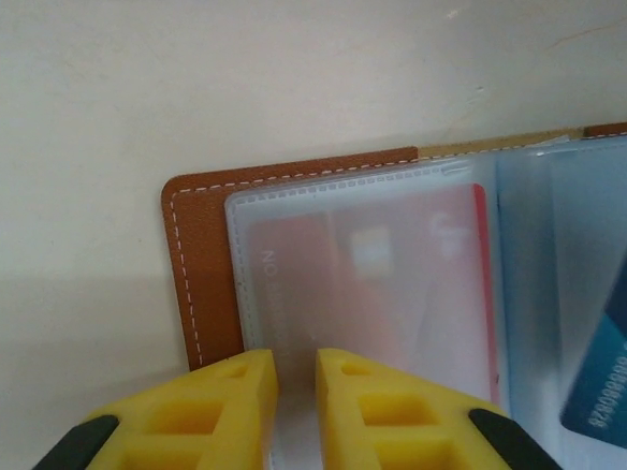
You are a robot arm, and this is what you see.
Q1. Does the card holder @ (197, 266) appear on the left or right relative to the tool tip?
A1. left

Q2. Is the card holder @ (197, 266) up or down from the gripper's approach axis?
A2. up

